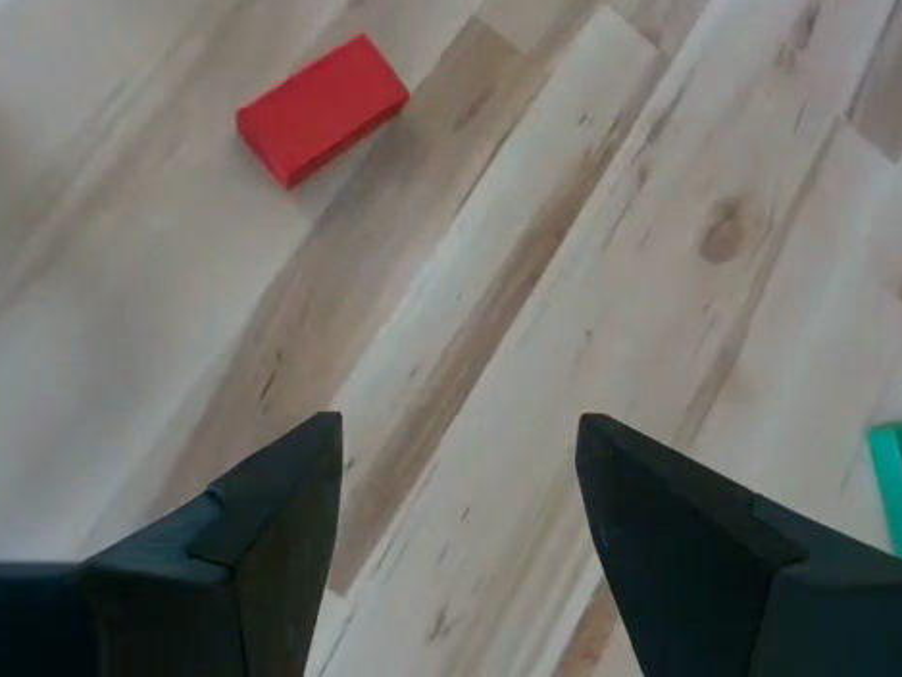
Query: what correction lines the end effector up with the red block at pixel x=343, y=97? horizontal and vertical
Report lengths in inches. Answer in JSON. Count right and down as positive.
Result: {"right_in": -1.5, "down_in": -2.4}
Query: Along the approach direction, how far is the red block at pixel x=343, y=97 past the fingertips? Report lengths in inches. Answer in JSON.
Result: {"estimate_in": 6.2}
